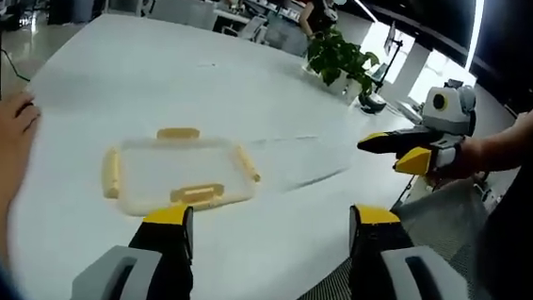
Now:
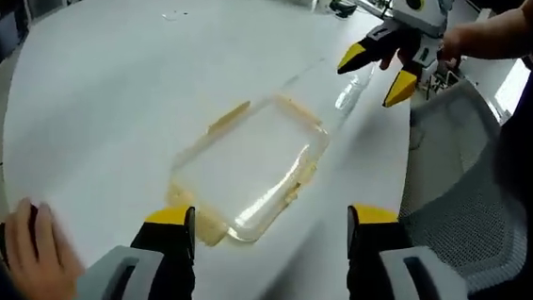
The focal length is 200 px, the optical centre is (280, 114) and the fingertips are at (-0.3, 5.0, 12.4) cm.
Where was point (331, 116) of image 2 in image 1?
[278, 182]
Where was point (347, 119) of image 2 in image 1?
[299, 189]
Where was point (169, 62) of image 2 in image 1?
[179, 91]
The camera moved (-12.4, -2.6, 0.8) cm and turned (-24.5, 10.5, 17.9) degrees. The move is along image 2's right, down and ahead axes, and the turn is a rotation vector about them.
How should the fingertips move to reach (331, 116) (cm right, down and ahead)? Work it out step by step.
Match in image 1: (278, 182)
Lens distortion: small
Without the rotation = (278, 182) rotated by (24.5, -10.5, -17.9) degrees = (249, 98)
Shift in x = 249 − 331 = -82 px
Pixels from centre = 249 − 280 = -31 px
Depth = (focal length × move right − pixels from centre × move ahead) / shift = (200 × (-12.4) − (-31) × 0.8) / (-82) = (-2480 − (-24.8)) / (-82) = -2455.2 / (-82) = 29.9 cm
Right of the camera ≈ 7.9 cm
Down from the camera ≈ 0.4 cm
From the fingertips = (right, down, depth) − fingertips = (7.9, 0.4, 29.9) − (-0.3, 5.0, 12.4) = (8.2, -4.6, 17.5) cm
Would the fingertips close on that exact spot? no
